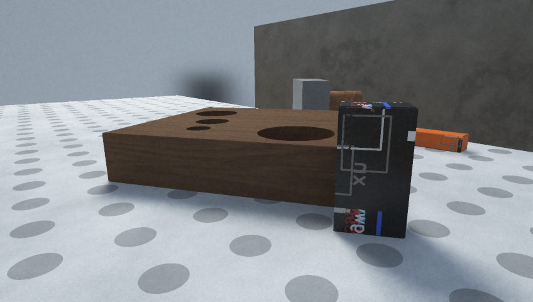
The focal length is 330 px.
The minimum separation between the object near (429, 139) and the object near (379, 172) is 6.9 inches.
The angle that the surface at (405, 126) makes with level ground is 90°.
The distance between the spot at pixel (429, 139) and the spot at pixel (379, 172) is 8.1 inches.
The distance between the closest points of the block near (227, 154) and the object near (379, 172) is 0.3 inches.
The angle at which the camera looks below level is 14°.
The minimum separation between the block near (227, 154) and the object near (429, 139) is 1.7 inches.
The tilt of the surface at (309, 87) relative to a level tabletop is 90°.
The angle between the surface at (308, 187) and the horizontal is 90°.
